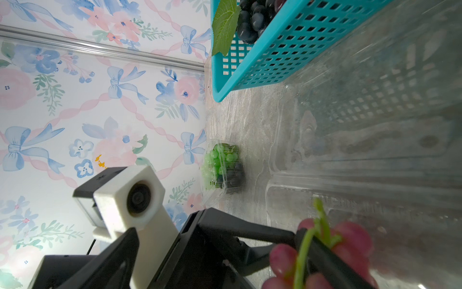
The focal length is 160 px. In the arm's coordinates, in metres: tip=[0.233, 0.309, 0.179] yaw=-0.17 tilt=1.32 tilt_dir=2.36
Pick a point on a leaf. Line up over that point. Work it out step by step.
Leaf: pixel (228, 10)
Spot straight below the gripper: (402, 214)
Offset right in the image ≈ -0.106 m
Offset up in the image ≈ 0.251 m
Image right, in the arm's axes = (cos(yaw), sin(yaw)) = (cos(-0.17), sin(-0.17)) = (0.986, -0.169)
Image up, in the arm's axes = (-sin(yaw), cos(yaw)) = (0.169, 0.986)
Move = offset right · image right + offset up · image up = -0.106 · (0.986, -0.169) + 0.251 · (0.169, 0.986) = (-0.062, 0.265) m
Target = tip + move = (0.233, 0.309) + (-0.062, 0.265) = (0.171, 0.574) m
Length of the move = √((-0.062)² + 0.265²) = 0.272 m
Lined up before moving (within 0.02 m)? 0.272 ≥ 0.02, so no
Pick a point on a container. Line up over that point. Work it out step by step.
Container: pixel (222, 169)
Spot straight below the gripper: (402, 214)
Offset right in the image ≈ -0.298 m
Offset up in the image ≈ 0.032 m
Image right, in the arm's axes = (cos(yaw), sin(yaw)) = (cos(-0.17), sin(-0.17)) = (0.986, -0.169)
Image up, in the arm's axes = (-sin(yaw), cos(yaw)) = (0.169, 0.986)
Move = offset right · image right + offset up · image up = -0.298 · (0.986, -0.169) + 0.032 · (0.169, 0.986) = (-0.288, 0.082) m
Target = tip + move = (0.233, 0.309) + (-0.288, 0.082) = (-0.055, 0.391) m
Length of the move = √((-0.288)² + 0.082²) = 0.299 m
Lined up before moving (within 0.02 m)? 0.299 ≥ 0.02, so no
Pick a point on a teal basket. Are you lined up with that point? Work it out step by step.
Teal basket: pixel (308, 25)
Spot straight below the gripper: (402, 214)
Offset right in the image ≈ -0.010 m
Offset up in the image ≈ 0.159 m
Image right, in the arm's axes = (cos(yaw), sin(yaw)) = (cos(-0.17), sin(-0.17)) = (0.986, -0.169)
Image up, in the arm's axes = (-sin(yaw), cos(yaw)) = (0.169, 0.986)
Move = offset right · image right + offset up · image up = -0.010 · (0.986, -0.169) + 0.159 · (0.169, 0.986) = (0.017, 0.158) m
Target = tip + move = (0.233, 0.309) + (0.017, 0.158) = (0.250, 0.467) m
Length of the move = √(0.017² + 0.158²) = 0.159 m
Lined up (within 0.02 m)? 0.159 ≥ 0.02, so no
